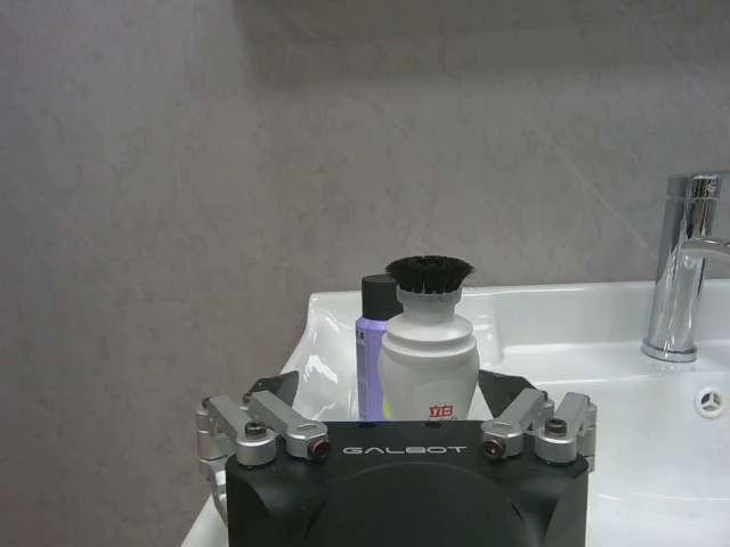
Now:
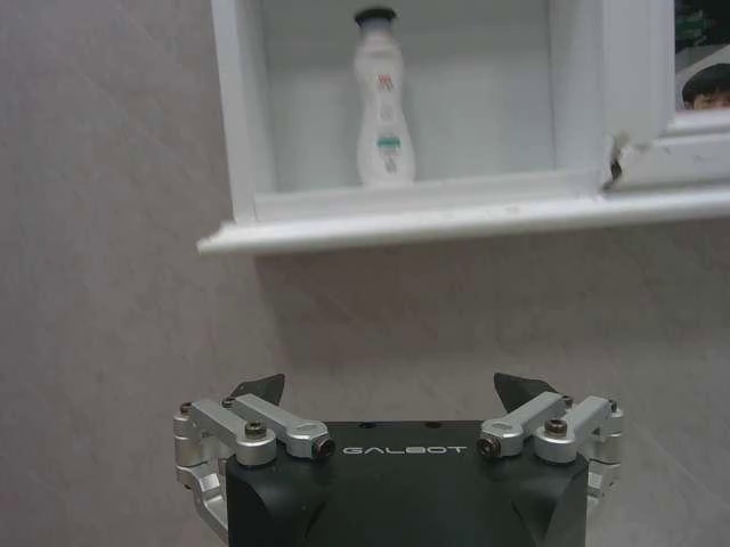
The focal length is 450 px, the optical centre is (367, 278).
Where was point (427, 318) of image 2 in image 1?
[380, 43]
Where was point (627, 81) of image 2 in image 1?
out of view
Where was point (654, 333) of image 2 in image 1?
[577, 63]
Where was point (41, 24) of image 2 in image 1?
out of view
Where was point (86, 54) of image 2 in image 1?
out of view
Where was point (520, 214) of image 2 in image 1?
out of view
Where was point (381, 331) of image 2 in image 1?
[340, 53]
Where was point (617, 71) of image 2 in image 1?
out of view
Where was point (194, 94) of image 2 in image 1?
out of view
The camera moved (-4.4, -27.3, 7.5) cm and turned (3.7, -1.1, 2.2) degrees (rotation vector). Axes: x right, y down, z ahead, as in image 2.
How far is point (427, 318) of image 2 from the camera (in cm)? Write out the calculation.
Same point in image 1: (380, 43)
Lens distortion: small
Corrected for the turn = (380, 43) rotated by (-3.7, 1.1, -2.2) degrees = (380, 78)
Disparity in y = 78 - 318 = -240 px
Pixels from centre = 78 - 278 = -200 px
Depth = (focal length * move down - pixels from centre * move ahead) / disparity = (450 * (-27.3) - (-200) * 7.5) / (-240) = (-12285 - (-1500)) / (-240) = -10785 / (-240) = 44.9 cm
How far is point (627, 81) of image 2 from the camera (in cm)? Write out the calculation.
Same point in image 1: out of view, so can't triangulate
Estimated depth ≈ 31.1 cm
